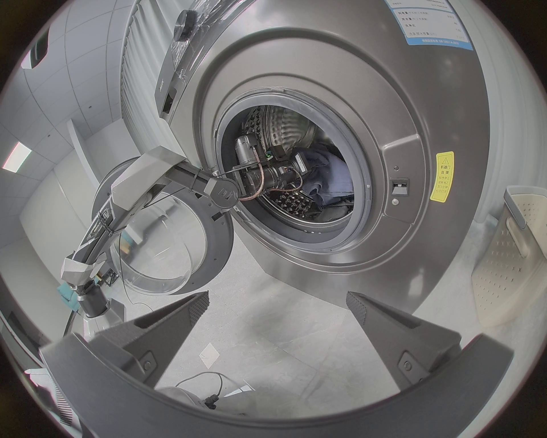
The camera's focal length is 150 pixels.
**Question:** Estimate the real-world distance between the surface at (308, 214) and the surface at (306, 263). Reply in plain English.
**Answer:** Straight line: 13.7 centimeters.

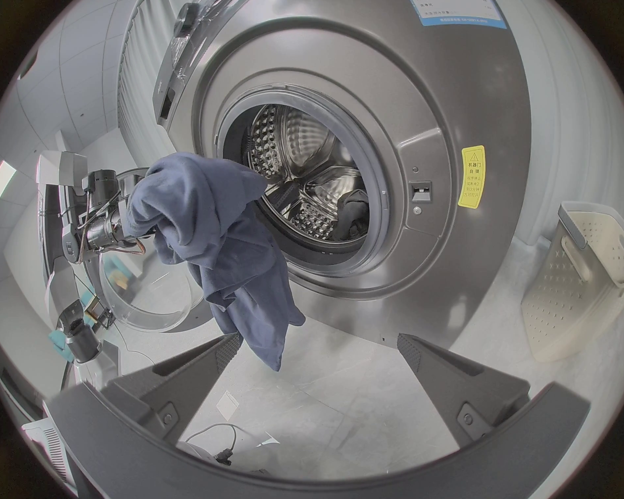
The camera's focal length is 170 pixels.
**Question:** Estimate the real-world distance between the surface at (206, 216) and the surface at (263, 248). Reply in plain English.
**Answer:** Straight line: 11.3 centimeters.

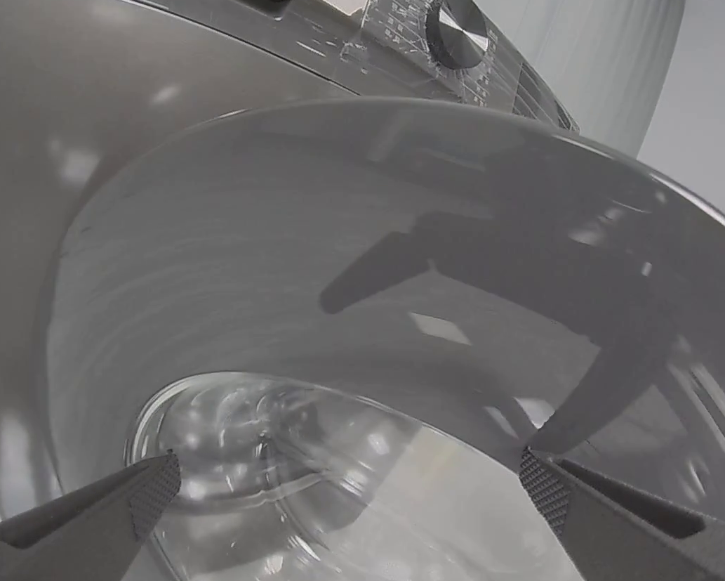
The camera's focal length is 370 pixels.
**Question:** Estimate the real-world distance between the surface at (617, 99) and the surface at (193, 28). Reply in plain English.
**Answer:** Straight line: 218.5 centimeters.

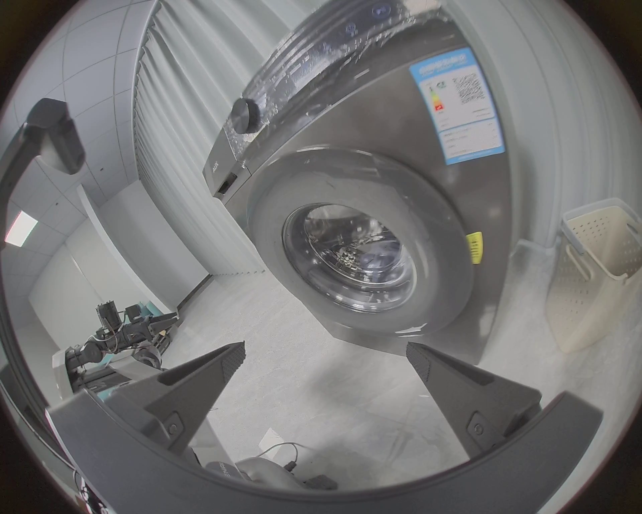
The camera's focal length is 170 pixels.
**Question:** Estimate the real-world distance between the surface at (236, 327) and the surface at (375, 188). Reply in plain English.
**Answer:** Straight line: 155.4 centimeters.

